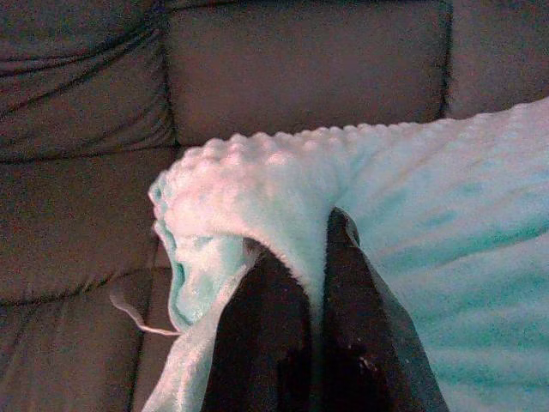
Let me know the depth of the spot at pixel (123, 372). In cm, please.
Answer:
It's about 38.1 cm away.
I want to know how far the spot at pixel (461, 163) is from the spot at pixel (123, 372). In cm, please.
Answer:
approx 39.8 cm
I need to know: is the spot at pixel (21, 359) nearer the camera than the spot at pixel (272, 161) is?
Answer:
No.
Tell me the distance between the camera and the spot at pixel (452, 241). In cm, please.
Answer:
Somewhere near 11.0 cm.
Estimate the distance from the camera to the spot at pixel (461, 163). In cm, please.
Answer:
The spot at pixel (461, 163) sits about 13.9 cm away.
